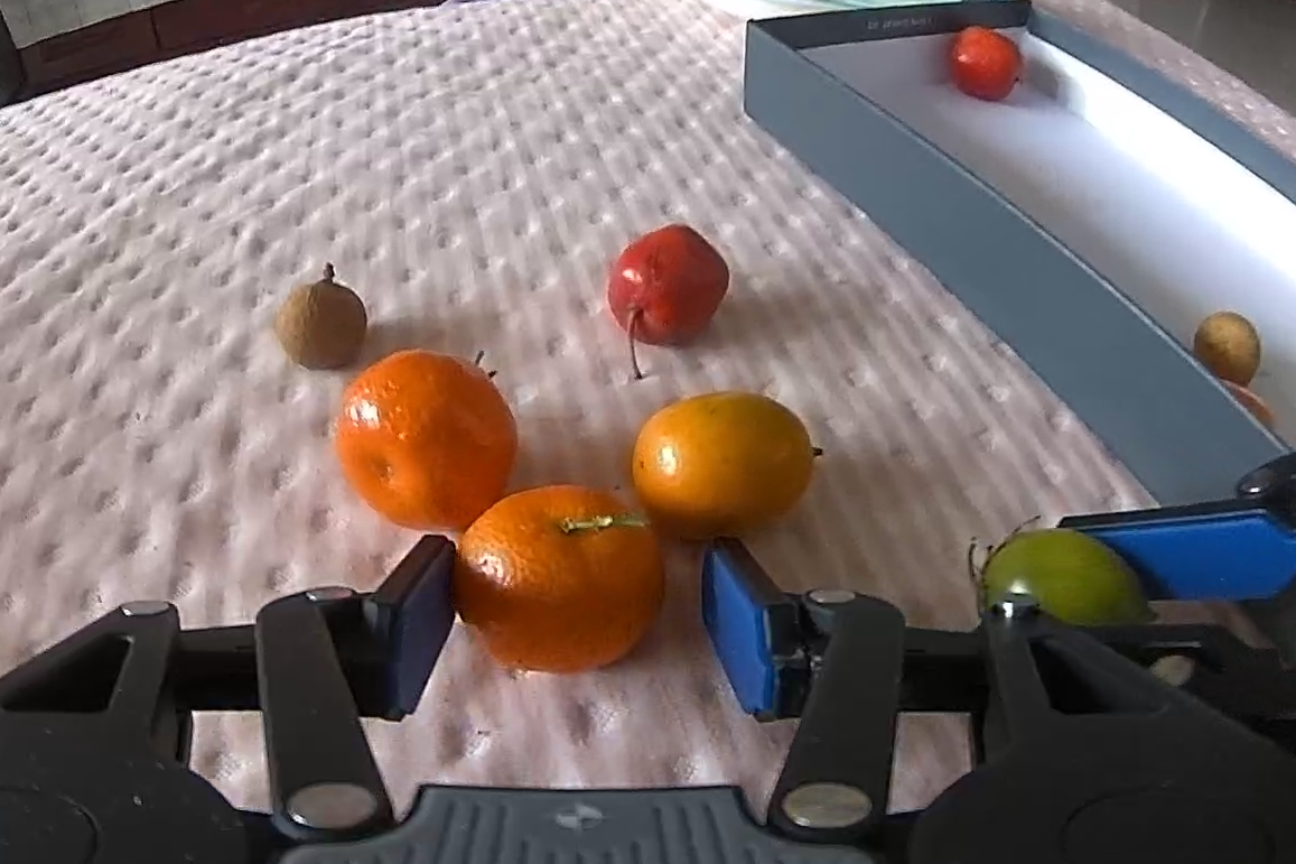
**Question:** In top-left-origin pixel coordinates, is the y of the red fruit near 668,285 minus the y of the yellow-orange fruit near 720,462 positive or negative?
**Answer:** Negative.

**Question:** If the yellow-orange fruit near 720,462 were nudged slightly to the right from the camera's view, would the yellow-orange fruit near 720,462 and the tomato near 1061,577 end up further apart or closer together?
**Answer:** Closer together.

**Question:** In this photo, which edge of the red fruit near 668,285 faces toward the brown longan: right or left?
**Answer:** Left.

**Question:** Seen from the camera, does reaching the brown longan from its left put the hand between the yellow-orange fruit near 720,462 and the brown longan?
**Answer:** No.

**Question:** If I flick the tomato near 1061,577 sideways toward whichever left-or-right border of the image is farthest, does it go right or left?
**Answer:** Left.

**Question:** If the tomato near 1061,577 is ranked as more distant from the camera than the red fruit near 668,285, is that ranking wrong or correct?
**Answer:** Wrong.

